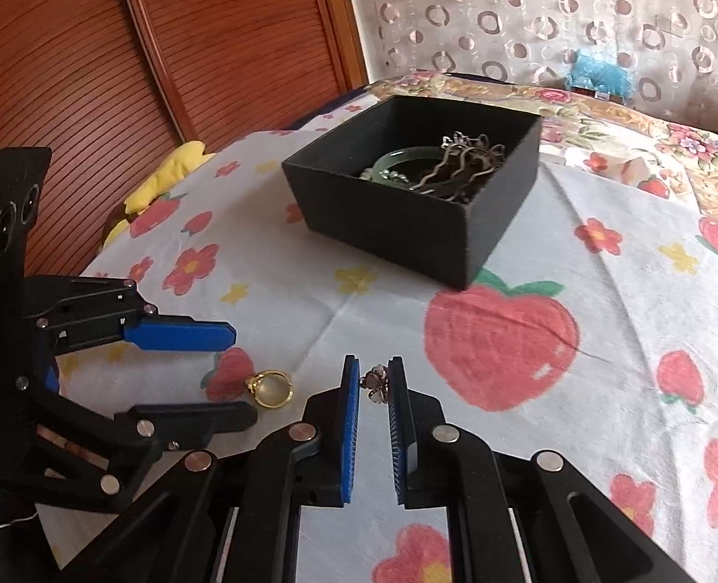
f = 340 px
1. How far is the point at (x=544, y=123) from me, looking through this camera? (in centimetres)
83.7 cm
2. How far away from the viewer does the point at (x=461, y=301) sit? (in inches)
6.7 in
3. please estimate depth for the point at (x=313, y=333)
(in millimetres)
179 mm
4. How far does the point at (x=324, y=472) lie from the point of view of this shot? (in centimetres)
7.1 cm
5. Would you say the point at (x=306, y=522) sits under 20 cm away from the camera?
yes
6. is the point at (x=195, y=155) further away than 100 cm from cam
no
